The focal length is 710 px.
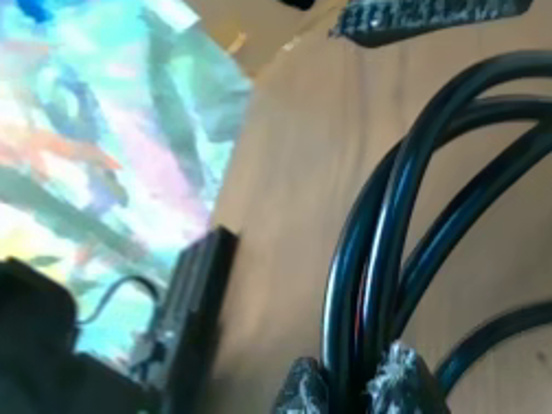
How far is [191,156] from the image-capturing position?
113.0 centimetres

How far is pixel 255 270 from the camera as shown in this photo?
1.961ft

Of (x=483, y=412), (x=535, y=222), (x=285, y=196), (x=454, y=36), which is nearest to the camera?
(x=483, y=412)

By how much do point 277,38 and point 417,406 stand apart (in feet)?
2.954

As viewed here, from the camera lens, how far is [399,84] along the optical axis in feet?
1.995

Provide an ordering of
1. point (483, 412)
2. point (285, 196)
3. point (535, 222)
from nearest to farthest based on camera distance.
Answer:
point (483, 412) → point (535, 222) → point (285, 196)

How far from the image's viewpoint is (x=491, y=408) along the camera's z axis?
1.060 feet

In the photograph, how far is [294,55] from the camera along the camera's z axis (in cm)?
88.5

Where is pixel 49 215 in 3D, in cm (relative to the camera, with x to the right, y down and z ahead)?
(-38.5, 1.3, 126.2)

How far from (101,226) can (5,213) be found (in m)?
0.171

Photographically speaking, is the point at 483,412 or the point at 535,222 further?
the point at 535,222

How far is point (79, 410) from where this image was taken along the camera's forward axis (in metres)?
0.475

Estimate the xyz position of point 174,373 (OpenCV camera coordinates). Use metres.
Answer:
(-0.072, 0.121, 0.533)

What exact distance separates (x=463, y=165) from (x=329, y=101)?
0.280 m

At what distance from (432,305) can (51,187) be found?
0.946 metres

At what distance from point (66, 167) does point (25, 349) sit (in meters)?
0.766

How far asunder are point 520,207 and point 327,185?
22.0 centimetres

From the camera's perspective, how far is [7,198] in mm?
1253

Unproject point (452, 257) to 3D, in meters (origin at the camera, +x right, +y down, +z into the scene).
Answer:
(0.104, 0.029, 0.410)

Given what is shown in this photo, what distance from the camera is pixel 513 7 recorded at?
211mm

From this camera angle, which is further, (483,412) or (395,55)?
(395,55)

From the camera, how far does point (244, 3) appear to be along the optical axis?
2.994 ft
